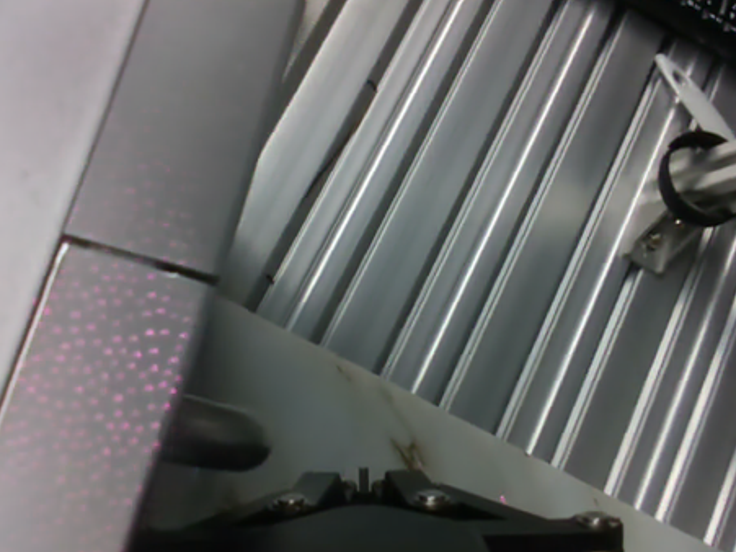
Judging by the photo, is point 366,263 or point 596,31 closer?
point 366,263

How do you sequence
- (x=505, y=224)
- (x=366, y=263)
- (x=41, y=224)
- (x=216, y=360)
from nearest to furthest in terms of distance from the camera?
(x=41, y=224) → (x=216, y=360) → (x=366, y=263) → (x=505, y=224)

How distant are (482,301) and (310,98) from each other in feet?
0.502

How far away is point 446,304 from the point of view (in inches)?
16.79

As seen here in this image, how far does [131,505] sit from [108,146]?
0.056 m

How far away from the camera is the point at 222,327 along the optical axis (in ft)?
1.255

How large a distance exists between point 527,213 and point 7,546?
38.2 cm

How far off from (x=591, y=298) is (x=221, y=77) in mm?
372

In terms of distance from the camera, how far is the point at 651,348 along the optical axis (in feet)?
1.524

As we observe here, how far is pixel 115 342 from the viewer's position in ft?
0.378

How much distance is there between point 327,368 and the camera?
15.59 inches

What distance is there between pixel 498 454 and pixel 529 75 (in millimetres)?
232

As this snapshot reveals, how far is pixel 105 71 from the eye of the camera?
0.390 ft

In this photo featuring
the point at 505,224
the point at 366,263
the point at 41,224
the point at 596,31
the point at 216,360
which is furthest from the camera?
the point at 596,31

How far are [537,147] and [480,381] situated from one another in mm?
149

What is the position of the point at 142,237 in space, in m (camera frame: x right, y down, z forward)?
(-0.036, -0.006, 0.118)

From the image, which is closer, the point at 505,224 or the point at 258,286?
the point at 258,286

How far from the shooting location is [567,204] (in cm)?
45.9

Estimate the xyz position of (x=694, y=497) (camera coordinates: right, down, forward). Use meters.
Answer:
(0.203, 0.137, 0.460)

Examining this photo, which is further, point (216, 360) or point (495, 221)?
point (495, 221)

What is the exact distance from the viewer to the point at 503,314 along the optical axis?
0.437m

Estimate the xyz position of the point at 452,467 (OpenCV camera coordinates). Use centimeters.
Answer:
(4.7, 10.7, 41.1)

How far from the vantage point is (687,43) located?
0.500 meters
